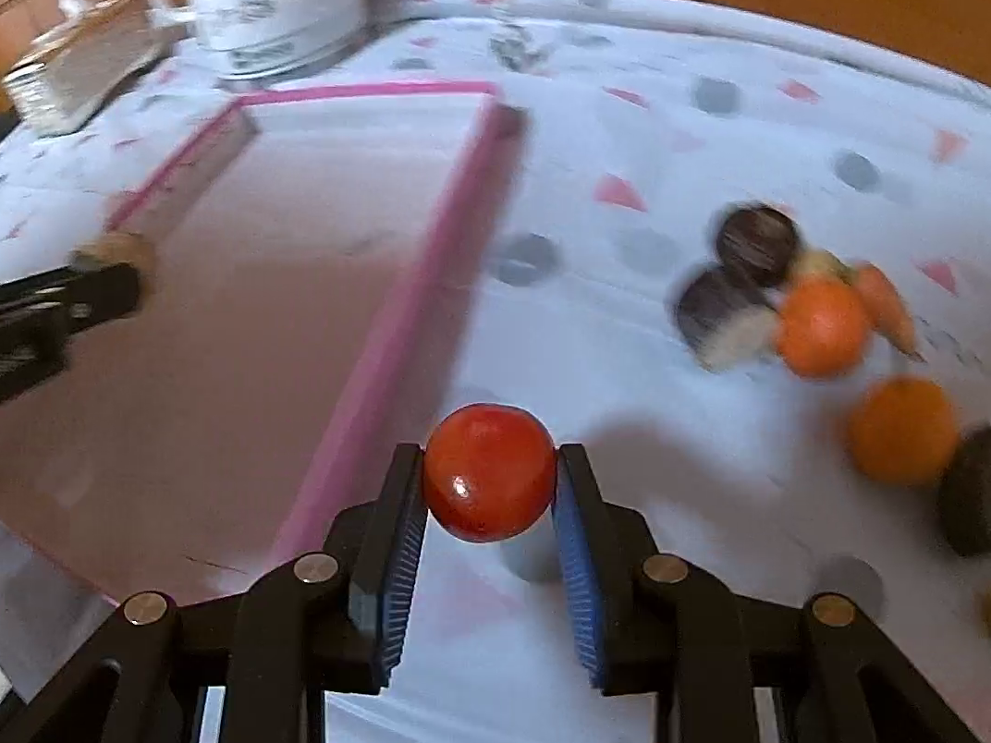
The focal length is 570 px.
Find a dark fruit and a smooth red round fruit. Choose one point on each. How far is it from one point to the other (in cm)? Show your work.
Dark fruit: at (759, 240), depth ~ 22.4 cm
Smooth red round fruit: at (487, 461), depth ~ 11.0 cm
Difference in the image plane ~ 13.1 cm
Depth difference = 22.4 - 11.0 = 11.4 cm
Distance = sqrt(difference in the image plane**2 + depth difference**2) = sqrt(13.1**2 + 11.4**2) = 17.4 cm
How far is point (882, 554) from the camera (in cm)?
14.6
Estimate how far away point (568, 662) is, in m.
0.139
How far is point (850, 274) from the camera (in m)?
0.195
